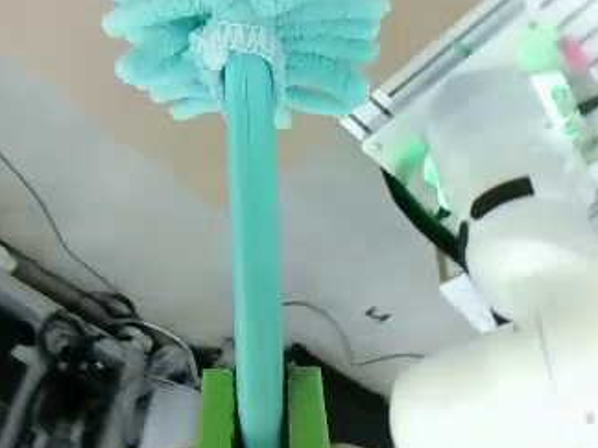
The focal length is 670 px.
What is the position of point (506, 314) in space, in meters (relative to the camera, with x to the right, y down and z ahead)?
(0.167, 0.072, 0.519)

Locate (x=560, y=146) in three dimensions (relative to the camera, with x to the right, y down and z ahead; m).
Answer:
(0.240, -0.070, 0.582)

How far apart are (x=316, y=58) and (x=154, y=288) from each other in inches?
72.63

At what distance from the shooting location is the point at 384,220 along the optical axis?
1695 millimetres

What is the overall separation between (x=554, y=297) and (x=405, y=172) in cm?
30.6

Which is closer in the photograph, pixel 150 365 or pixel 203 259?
pixel 203 259

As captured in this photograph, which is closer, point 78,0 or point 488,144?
point 78,0

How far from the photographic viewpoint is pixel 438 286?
1855 millimetres

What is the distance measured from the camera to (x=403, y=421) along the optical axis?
0.439 m

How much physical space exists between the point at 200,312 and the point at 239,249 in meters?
1.886

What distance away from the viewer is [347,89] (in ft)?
0.513

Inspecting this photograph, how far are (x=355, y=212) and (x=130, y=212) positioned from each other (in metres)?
0.596

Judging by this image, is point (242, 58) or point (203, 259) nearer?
point (242, 58)

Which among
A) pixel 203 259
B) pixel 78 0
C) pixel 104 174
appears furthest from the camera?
pixel 203 259

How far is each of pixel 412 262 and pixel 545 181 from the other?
127.7 cm

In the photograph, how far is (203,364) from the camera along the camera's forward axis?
2.143 metres

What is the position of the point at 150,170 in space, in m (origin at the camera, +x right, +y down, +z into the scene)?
(-0.374, -0.135, 1.662)

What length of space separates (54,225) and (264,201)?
1.806 meters

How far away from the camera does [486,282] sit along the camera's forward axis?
1.720 ft

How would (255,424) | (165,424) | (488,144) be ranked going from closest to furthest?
(255,424)
(488,144)
(165,424)

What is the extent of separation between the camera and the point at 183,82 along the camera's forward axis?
14.5 centimetres

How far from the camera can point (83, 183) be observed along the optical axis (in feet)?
5.563

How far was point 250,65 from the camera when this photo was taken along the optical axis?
0.132m
